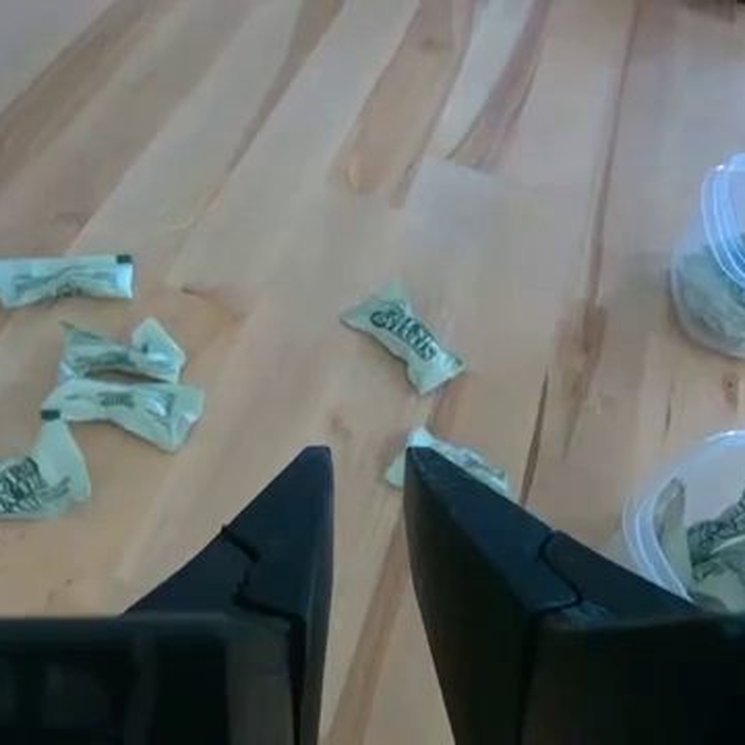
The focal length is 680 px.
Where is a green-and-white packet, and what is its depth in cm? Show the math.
Position in the image: (150, 359)
Edge pixels: (65, 346), (183, 351)
Size in pixels = √((183 − 65)² + (351 − 346)²) = 118 px
Physical size ≈ 4.6 cm
Depth = focal length × physical size / size in pixels = 680 × 4.6 / 118 = 26.5 cm
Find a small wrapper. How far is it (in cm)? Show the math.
Position in the image: (154, 410)
Edge pixels: (61, 384), (192, 422)
Size in pixels = √((192 − 61)² + (422 − 384)²) = 136 px
Physical size ≈ 5.0 cm
Depth = focal length × physical size / size in pixels = 680 × 5.0 / 136 = 25.0 cm
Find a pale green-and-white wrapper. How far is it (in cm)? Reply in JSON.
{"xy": [25, 280], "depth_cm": 28.2}
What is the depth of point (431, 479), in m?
0.09
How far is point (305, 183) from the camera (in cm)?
34.4
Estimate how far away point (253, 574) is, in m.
0.07
